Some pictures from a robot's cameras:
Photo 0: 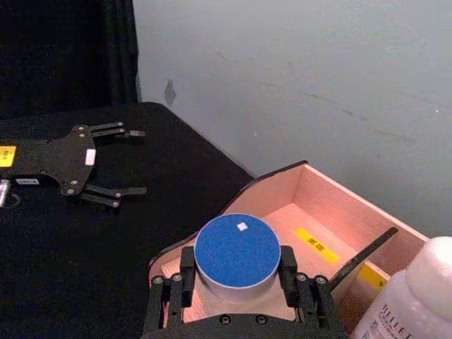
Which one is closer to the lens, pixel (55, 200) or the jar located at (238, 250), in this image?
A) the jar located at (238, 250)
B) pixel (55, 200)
A)

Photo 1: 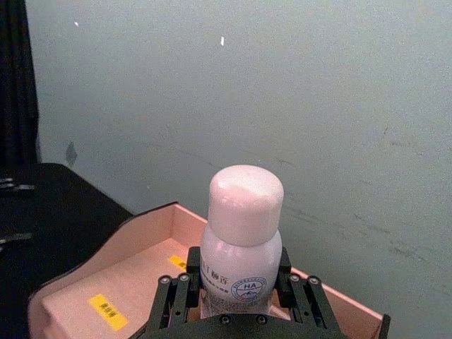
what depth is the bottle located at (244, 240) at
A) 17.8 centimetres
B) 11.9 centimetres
B)

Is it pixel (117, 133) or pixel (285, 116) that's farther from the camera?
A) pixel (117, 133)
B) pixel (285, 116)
A)

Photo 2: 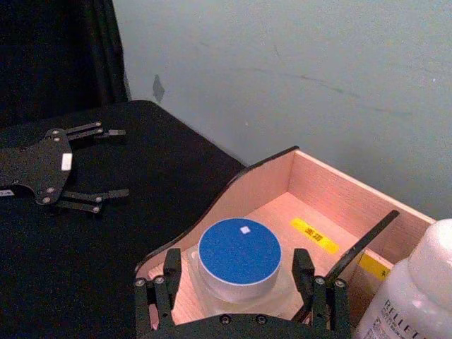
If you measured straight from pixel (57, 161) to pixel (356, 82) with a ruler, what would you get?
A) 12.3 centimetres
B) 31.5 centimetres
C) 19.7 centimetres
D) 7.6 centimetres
B)

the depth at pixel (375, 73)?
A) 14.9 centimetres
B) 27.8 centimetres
B)

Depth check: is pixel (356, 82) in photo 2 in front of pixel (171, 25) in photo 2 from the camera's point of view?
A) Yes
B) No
A)

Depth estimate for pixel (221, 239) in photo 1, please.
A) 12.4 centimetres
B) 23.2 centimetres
A)

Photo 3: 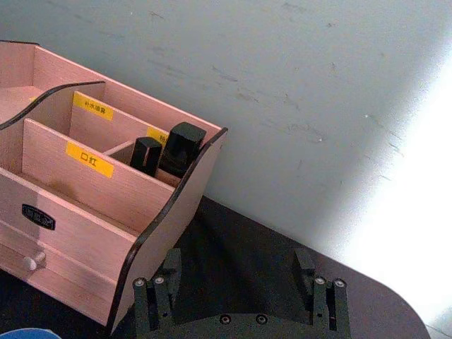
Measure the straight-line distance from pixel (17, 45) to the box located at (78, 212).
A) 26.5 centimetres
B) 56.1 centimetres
A)

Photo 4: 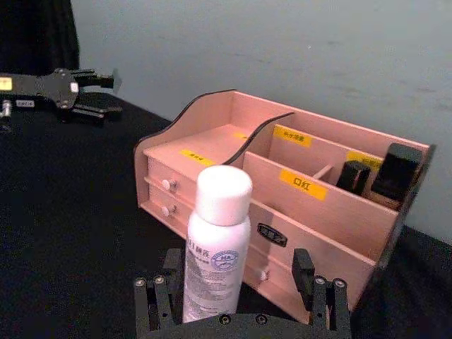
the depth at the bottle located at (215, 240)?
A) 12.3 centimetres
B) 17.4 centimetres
B)

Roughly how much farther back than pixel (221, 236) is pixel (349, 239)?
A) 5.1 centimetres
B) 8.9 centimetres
B)

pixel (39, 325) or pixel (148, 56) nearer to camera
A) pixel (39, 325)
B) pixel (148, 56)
A)

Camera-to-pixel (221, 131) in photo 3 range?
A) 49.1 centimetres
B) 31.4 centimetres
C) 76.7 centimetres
B)

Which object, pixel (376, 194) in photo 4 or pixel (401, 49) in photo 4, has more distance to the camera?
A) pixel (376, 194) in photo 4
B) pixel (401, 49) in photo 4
B)

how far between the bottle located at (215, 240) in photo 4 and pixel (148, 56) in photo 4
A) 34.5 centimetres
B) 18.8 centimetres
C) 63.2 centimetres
C)

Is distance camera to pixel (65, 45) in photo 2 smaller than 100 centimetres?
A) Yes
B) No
A)

